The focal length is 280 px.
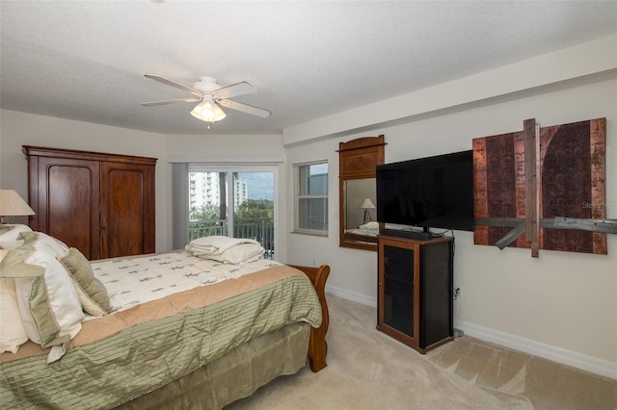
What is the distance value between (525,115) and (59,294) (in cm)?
345

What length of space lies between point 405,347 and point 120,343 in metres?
2.24

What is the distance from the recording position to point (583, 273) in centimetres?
221

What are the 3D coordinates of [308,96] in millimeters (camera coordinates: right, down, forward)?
(-5, -1183, 3037)

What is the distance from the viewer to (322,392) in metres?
1.96

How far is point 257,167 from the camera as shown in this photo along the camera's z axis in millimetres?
4789

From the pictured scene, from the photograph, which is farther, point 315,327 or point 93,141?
point 93,141

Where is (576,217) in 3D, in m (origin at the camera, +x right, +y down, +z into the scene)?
(2.11, 0.09, 2.19)

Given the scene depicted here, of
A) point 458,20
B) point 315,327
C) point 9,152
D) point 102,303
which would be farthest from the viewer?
point 9,152

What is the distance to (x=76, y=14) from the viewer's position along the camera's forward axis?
1.66 m

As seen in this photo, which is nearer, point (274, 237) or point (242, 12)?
point (242, 12)

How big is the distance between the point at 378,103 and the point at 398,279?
197 cm

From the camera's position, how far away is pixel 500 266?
2600 mm

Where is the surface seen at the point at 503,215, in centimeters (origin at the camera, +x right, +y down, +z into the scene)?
(179, 9, 255)

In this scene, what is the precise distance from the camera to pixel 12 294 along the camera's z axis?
116 cm

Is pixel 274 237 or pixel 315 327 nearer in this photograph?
pixel 315 327

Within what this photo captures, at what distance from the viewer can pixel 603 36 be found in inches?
76.7

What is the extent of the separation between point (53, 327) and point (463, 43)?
9.44 feet

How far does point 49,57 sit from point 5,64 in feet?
1.53

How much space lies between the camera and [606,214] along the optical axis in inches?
82.5

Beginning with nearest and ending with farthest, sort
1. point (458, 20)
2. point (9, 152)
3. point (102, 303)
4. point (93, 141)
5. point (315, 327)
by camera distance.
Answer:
point (102, 303)
point (458, 20)
point (315, 327)
point (9, 152)
point (93, 141)

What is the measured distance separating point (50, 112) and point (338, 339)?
4284 mm

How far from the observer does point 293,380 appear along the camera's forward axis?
2.09 meters
